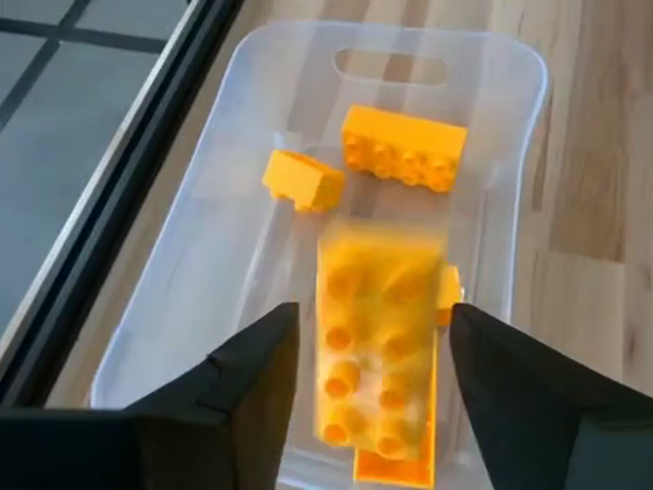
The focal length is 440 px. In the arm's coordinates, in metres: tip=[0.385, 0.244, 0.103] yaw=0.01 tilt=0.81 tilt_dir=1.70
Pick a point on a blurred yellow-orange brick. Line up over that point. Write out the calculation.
Blurred yellow-orange brick: at (374, 346)
Spot straight below the gripper: (383, 331)
Gap right in the picture ≈ -0.002 m
Gap up in the picture ≈ -0.003 m
Picture right, in the arm's axes = (cos(yaw), sin(yaw)) = (cos(0.01), sin(0.01)) = (1.000, 0.010)
Picture up, in the arm's axes = (-sin(yaw), cos(yaw)) = (-0.010, 1.000)
Move = gap right × picture right + gap up × picture up = -0.002 × (1.000, 0.010) + (-0.003) × (-0.010, 1.000) = (-0.002, -0.003) m
Target = tip + move = (0.385, 0.244) + (-0.002, -0.003) = (0.383, 0.241) m
Distance to move = √((-0.002)² + (-0.003)²) = 0.004 m
Lined up before moving (within 0.02 m)? 0.004 < 0.02, so yes
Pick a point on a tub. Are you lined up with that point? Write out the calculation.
Tub: at (176, 294)
Spot straight below the gripper: (383, 331)
Gap right in the picture ≈ -0.117 m
Gap up in the picture ≈ 0.053 m
Picture right, in the arm's axes = (cos(yaw), sin(yaw)) = (cos(0.01), sin(0.01)) = (1.000, 0.010)
Picture up, in the arm's axes = (-sin(yaw), cos(yaw)) = (-0.010, 1.000)
Move = gap right × picture right + gap up × picture up = -0.117 × (1.000, 0.010) + 0.053 × (-0.010, 1.000) = (-0.118, 0.052) m
Target = tip + move = (0.385, 0.244) + (-0.118, 0.052) = (0.267, 0.296) m
Distance to move = √((-0.118)² + 0.052²) = 0.129 m
Lined up (within 0.02 m)? 0.129 ≥ 0.02, so no
